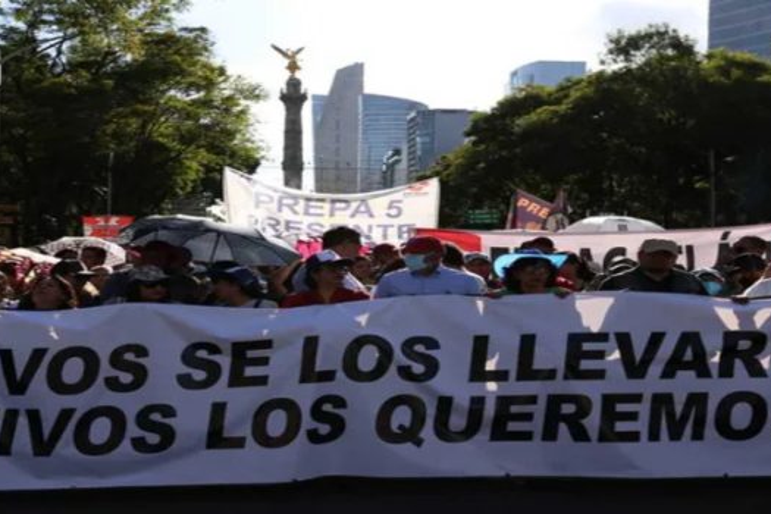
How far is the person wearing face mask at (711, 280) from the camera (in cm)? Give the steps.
Edge pixels: (701, 269), (720, 295)
Physical size ≈ 24.3 cm
Apparent size = √((720 − 701)² + (295 − 269)²) = 32 px
Focal length ≈ 1250 px
Depth = focal length × physical size / apparent size = 1250 × 24.3 / 32 = 949.2 cm
